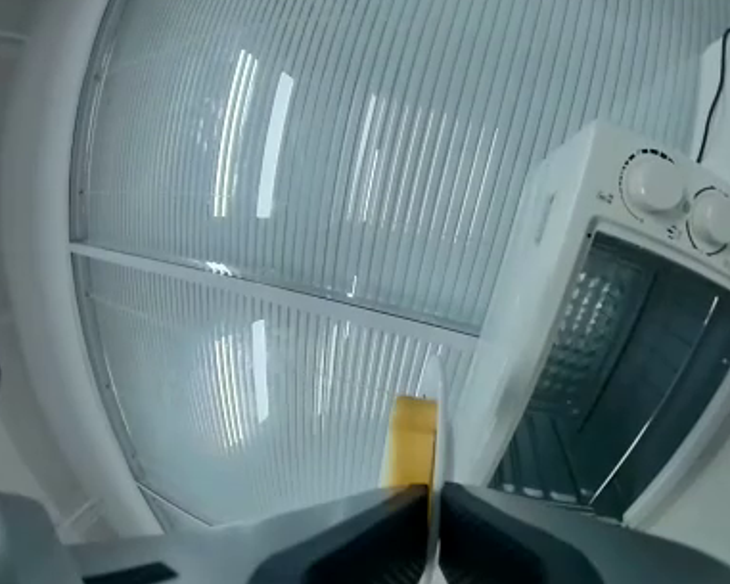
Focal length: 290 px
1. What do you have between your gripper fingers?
A thin white item with a yellow part is between the fingers.
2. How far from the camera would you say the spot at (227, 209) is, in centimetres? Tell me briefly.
About 60.1 centimetres from the camera.
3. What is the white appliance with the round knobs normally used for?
It is normally used for heating, toasting or baking food.
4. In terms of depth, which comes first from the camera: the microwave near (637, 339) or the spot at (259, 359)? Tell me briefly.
Going with the microwave near (637, 339).
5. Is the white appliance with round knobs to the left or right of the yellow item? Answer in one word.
Right
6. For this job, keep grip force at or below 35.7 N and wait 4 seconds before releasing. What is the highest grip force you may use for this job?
The highest grip force allowed is 35.7 N.
